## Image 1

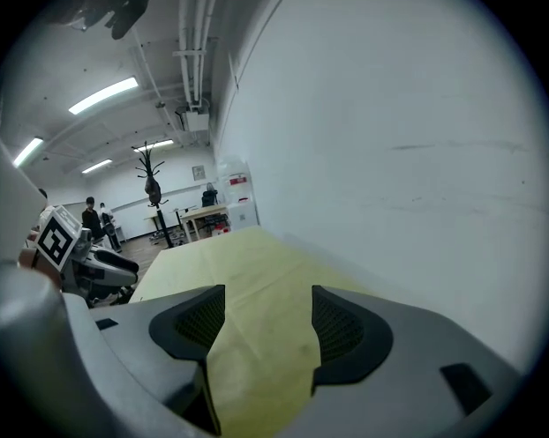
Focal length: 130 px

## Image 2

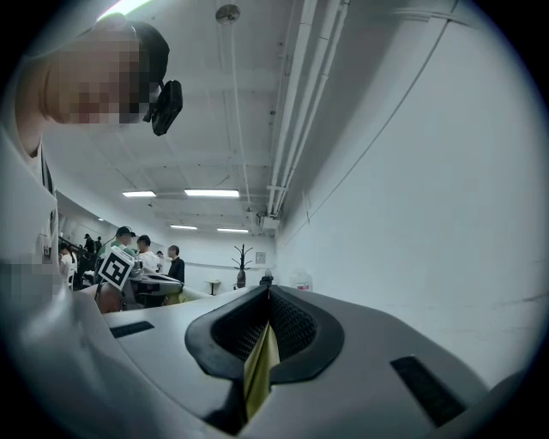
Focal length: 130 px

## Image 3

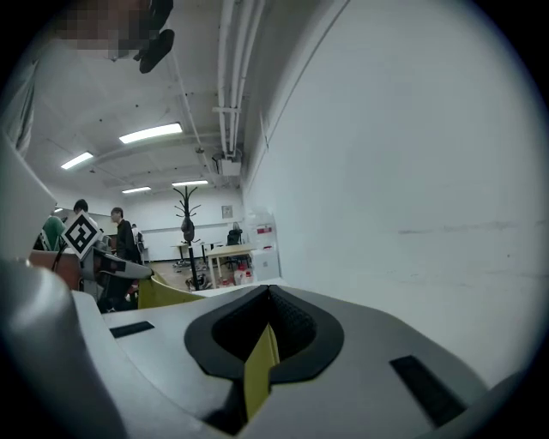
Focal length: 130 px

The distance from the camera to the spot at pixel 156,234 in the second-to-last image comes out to 464.3 cm.
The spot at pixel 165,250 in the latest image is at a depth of 432.2 cm.
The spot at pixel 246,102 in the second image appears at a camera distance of 171.6 cm.
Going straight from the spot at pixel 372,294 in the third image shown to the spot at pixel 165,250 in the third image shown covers 629.9 cm.
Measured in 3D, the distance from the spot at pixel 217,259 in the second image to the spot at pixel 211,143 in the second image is 465.8 cm.
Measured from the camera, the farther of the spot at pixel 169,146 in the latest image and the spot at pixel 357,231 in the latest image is the spot at pixel 169,146 in the latest image.
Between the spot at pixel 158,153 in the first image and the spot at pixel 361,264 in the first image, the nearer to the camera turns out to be the spot at pixel 361,264 in the first image.
